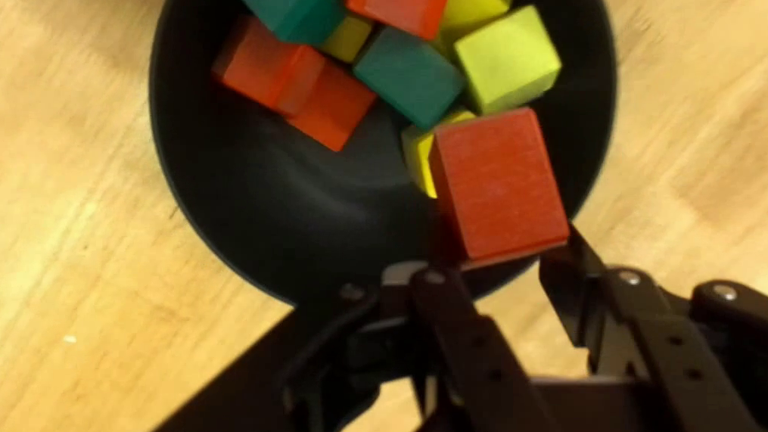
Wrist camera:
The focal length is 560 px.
### Would you need to add to the light yellow cube at column 511, row 58's x-coordinate to reach the centre's x?
No

### Taking max over x of the image's centre point and the light yellow cube at column 511, row 58, which would be picked, the object or the centre?
The object

